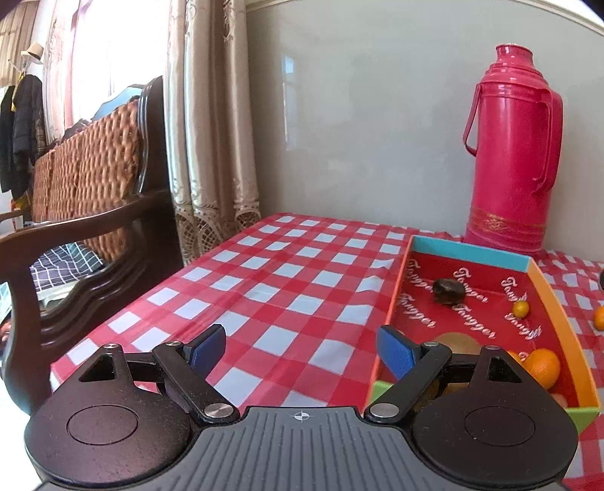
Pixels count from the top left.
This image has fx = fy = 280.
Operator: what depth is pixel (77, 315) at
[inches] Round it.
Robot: 18 in
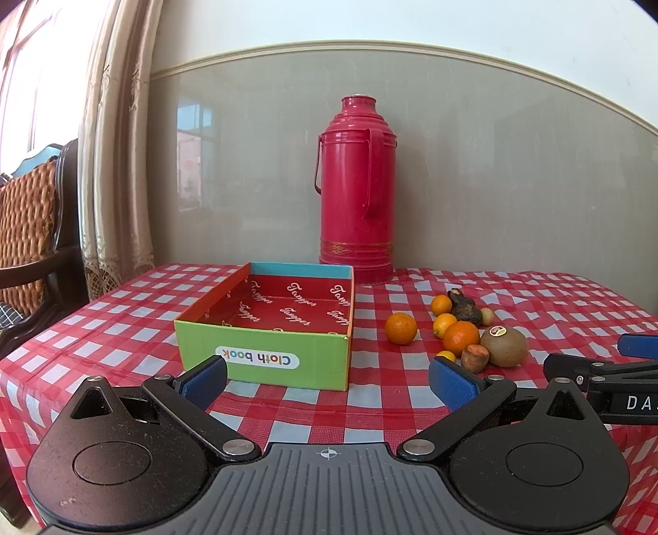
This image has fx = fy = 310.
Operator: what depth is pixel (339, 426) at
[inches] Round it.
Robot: 9 in
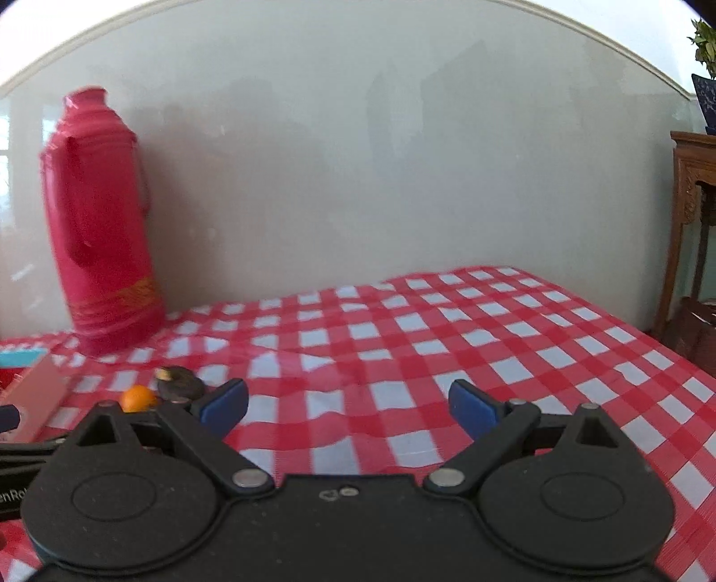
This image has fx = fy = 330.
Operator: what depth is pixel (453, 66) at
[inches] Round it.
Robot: 17 in
